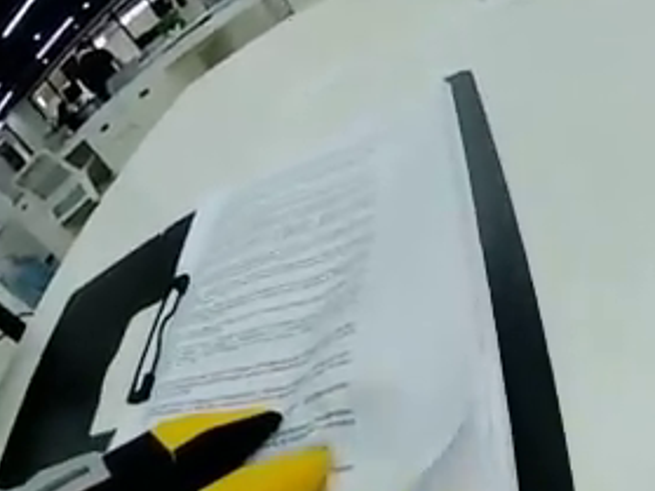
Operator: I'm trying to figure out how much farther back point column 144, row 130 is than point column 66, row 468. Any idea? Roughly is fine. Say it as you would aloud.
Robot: two hundred forty-one centimetres
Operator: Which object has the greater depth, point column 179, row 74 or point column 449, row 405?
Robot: point column 179, row 74
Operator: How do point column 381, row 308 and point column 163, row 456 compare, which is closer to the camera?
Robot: point column 163, row 456
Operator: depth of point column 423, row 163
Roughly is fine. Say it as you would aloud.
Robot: twenty-six centimetres
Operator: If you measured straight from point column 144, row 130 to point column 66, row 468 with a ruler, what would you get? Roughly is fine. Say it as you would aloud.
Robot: two hundred sixty-eight centimetres
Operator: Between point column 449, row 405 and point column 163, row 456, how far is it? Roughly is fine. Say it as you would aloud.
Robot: ten centimetres
